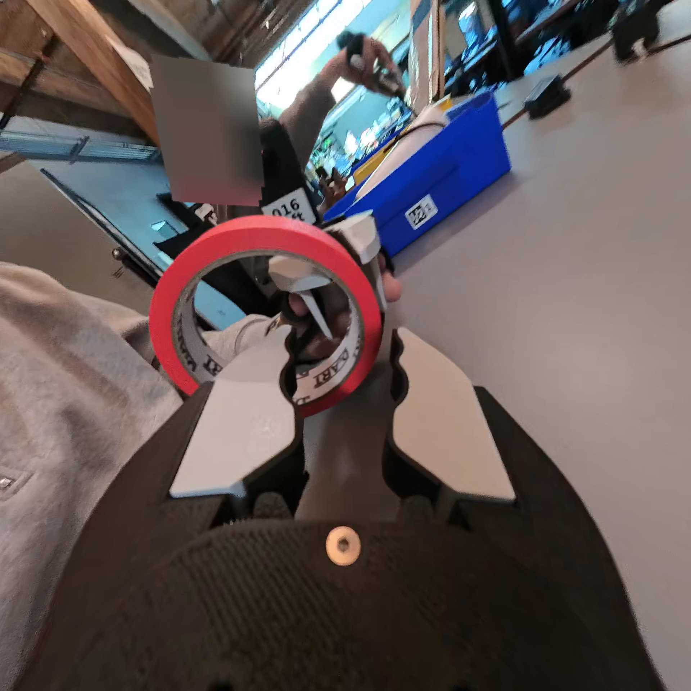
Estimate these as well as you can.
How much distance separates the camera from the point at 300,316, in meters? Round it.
0.19 m
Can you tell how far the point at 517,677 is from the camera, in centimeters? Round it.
4 cm
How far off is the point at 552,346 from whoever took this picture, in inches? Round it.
7 in
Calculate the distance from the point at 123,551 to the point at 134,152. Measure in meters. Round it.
6.03 m
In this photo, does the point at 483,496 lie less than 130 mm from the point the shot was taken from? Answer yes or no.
yes
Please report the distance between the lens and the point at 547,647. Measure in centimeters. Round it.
4 cm
